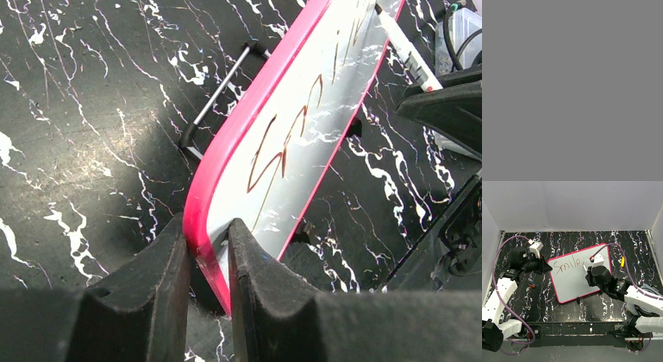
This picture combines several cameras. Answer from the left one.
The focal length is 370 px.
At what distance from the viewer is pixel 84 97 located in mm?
321

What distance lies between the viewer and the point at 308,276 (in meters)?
0.411

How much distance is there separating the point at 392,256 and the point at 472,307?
478 millimetres

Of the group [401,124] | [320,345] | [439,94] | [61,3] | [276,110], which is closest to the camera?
[320,345]

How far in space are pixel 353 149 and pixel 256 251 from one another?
1.289ft

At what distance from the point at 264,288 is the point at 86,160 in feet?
0.916

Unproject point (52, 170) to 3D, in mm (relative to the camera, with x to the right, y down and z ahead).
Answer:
(-159, -9, 301)

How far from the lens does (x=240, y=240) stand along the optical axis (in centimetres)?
11.2

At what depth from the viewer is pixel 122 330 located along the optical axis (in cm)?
4.5

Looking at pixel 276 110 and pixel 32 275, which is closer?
pixel 276 110

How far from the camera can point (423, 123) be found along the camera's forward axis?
0.905ft

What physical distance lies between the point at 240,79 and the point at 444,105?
0.681 feet

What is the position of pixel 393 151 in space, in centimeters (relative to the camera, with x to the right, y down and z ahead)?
(19.9, -3.8, 50.1)

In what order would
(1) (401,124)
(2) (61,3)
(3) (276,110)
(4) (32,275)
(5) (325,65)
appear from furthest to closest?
(1) (401,124)
(2) (61,3)
(4) (32,275)
(5) (325,65)
(3) (276,110)

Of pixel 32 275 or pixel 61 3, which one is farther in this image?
pixel 61 3

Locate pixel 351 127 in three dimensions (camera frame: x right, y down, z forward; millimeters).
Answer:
(133, -65, 461)

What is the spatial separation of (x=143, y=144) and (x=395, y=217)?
330 mm

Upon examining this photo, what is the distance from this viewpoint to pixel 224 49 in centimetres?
39.8

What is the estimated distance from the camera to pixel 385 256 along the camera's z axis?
46.8 cm

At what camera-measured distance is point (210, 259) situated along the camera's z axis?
0.128 metres

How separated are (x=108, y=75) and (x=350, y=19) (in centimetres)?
23.3

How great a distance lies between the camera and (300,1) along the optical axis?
0.460 meters

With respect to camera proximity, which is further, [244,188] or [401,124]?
[401,124]
